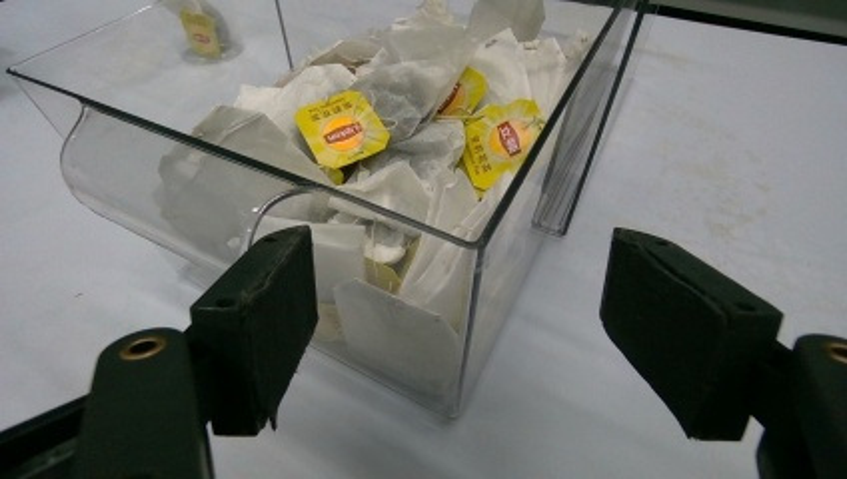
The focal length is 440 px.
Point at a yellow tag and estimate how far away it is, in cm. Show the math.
Pixel: (340, 124)
Opposite edges: (310, 145), (374, 112)
Size in the image = √((374 − 310)² + (145 − 112)²) = 72 px
Real size ≈ 2.6 cm
Distance = focal length × real size / size in the image = 440 × 2.6 / 72 = 15.9 cm
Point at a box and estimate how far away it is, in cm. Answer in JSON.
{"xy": [124, 88], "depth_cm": 16.2}
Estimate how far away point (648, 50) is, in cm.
35.0
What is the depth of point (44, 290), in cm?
19.1
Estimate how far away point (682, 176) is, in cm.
23.9
